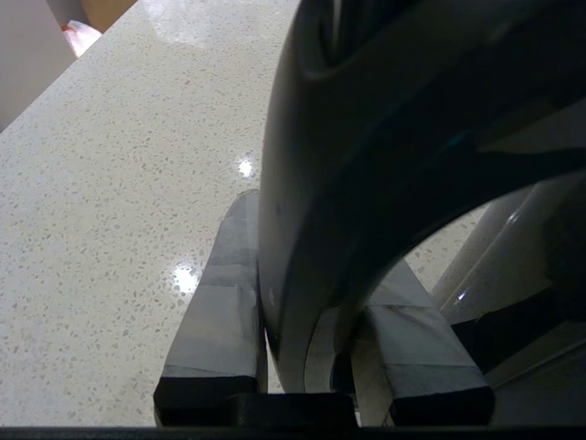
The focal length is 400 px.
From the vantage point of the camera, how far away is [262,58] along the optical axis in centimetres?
39.4

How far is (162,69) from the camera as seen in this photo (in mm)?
396

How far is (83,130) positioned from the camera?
0.351 m

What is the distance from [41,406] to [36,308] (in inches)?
2.60

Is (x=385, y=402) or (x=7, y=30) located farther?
(x=7, y=30)

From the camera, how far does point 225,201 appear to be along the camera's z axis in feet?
0.967

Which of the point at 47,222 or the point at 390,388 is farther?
the point at 47,222

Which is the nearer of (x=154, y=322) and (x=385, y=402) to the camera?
(x=385, y=402)

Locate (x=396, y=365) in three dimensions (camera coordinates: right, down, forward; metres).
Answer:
(0.019, 0.027, 0.075)

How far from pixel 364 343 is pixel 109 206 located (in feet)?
0.878

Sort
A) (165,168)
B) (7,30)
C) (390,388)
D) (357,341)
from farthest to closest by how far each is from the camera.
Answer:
(7,30)
(165,168)
(357,341)
(390,388)

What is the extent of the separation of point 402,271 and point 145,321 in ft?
0.639

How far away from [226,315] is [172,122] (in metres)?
0.303

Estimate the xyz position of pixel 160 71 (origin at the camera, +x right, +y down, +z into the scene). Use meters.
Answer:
(-0.135, -0.151, 0.395)

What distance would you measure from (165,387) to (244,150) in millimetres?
271

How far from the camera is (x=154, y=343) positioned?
0.775 feet

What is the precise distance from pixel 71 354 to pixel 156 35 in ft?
1.154

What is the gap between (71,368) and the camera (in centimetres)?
23.0

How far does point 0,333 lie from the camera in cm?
24.5

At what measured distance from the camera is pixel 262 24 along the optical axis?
1.409 feet

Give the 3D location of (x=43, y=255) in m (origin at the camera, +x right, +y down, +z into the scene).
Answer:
(-0.184, 0.026, 0.277)

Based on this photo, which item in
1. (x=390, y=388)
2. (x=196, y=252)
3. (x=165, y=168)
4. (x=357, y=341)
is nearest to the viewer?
(x=390, y=388)

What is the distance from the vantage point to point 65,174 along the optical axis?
0.321m
